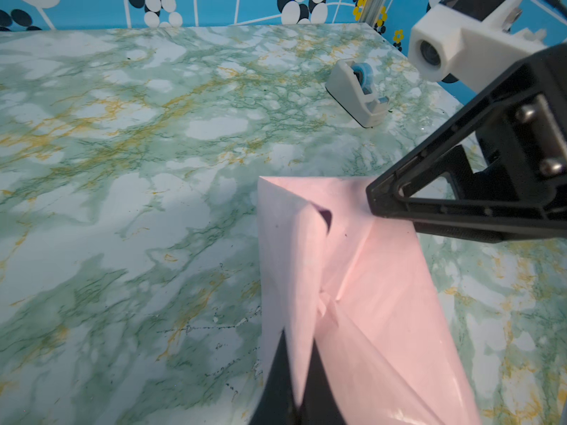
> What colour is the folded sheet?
Light pink
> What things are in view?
Folded sheet, tape dispenser, gripper, marbled tabletop
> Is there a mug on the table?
No, there is no mug in view.
> In this image, which is closer: the paper seen at (x=382, y=294) or the point at (x=225, y=364)?
The paper seen at (x=382, y=294)
